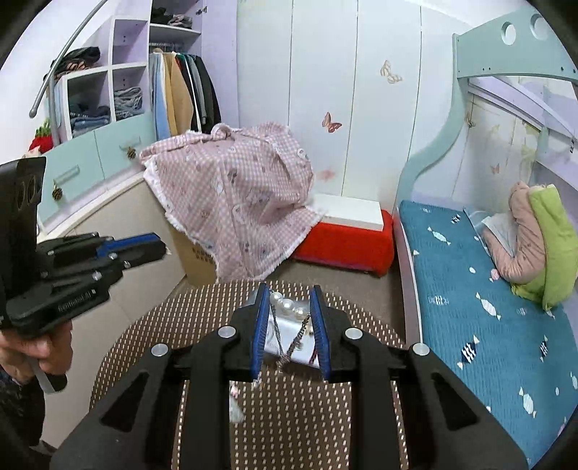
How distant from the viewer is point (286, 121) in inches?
51.23

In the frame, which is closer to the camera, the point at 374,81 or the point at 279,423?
the point at 279,423

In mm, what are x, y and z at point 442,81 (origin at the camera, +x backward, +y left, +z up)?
(-845, -920, 922)

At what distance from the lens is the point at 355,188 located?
4.718 feet

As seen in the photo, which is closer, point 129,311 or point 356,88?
point 129,311

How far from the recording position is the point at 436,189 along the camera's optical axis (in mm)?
1238

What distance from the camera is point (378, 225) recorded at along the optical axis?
120.5cm

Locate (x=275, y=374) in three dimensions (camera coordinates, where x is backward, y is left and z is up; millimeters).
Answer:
(-286, 20, -207)

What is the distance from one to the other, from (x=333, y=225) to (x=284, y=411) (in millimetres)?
1110

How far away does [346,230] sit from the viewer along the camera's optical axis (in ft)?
4.030

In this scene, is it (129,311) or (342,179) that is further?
(342,179)

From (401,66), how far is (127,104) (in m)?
1.503

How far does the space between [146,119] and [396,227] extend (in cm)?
155.8

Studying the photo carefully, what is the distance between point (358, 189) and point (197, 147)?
1037 millimetres

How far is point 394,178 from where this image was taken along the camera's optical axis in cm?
131.1

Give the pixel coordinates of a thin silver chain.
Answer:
(289,347)

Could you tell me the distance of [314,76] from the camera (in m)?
1.089

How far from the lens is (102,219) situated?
0.664 metres
